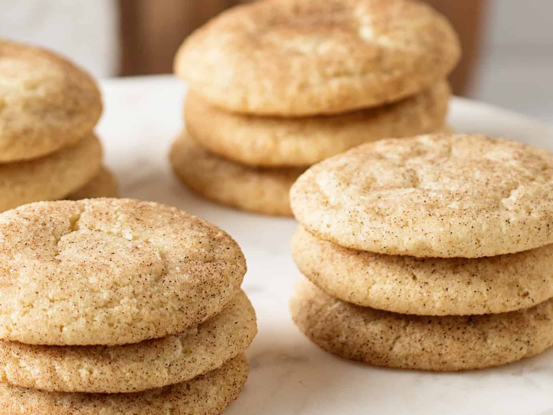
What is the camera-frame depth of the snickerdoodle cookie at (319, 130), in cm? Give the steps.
Opposite edges: (187, 132), (445, 120)
Real size parallel to the image plane ≈ 6.6 cm
Size in pixels = √((445 − 187)² + (132 − 120)²) = 258 px
Focal length ≈ 5290 px
Distance = focal length × real size ÷ size in pixels = 5290 × 6.6 ÷ 258 = 135.3 cm
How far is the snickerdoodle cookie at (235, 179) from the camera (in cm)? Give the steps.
Opposite edges: (168, 156), (290, 197)
Real size parallel to the image plane ≈ 3.3 cm
Size in pixels = √((290 − 168)² + (197 − 156)²) = 129 px
Distance = focal length × real size ÷ size in pixels = 5290 × 3.3 ÷ 129 = 135.3 cm
